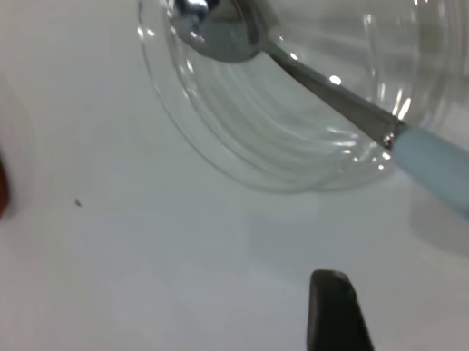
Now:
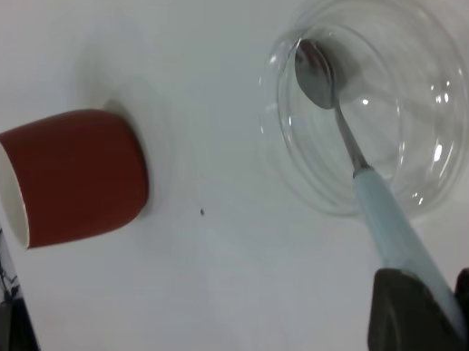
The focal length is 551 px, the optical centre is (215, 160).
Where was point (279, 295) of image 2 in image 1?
[190, 290]
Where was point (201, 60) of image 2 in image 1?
[43, 10]
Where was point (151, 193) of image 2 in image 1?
[11, 192]
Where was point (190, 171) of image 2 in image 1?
[55, 157]
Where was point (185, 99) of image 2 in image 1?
[31, 65]
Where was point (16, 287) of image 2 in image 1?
out of view
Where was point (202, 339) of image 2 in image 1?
[104, 349]
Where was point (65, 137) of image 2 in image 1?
out of view
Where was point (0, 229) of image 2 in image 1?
out of view
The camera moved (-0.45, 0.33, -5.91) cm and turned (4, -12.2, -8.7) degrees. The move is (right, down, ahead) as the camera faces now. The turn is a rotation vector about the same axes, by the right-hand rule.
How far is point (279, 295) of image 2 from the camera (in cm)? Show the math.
Match in image 1: (190, 290)
Lens distortion: small
With the camera's turn undone = (190, 290) rotated by (-4, 12.2, 8.7) degrees = (285, 336)
Parallax in y = 336 − 295 = 41 px
Pixels from centre = 336 − 160 = 176 px
Depth = (focal length × move down − pixels from centre × move ahead) ÷ parallax = (551 × 0.33 − 176 × (-5.91)) ÷ 41 = (181.83 − (-1040.16)) ÷ 41 = 1221.99 ÷ 41 = 29.8 cm
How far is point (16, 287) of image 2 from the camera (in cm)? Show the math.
Match in image 1: out of view, so can't triangulate
Depth ≈ 131.4 cm
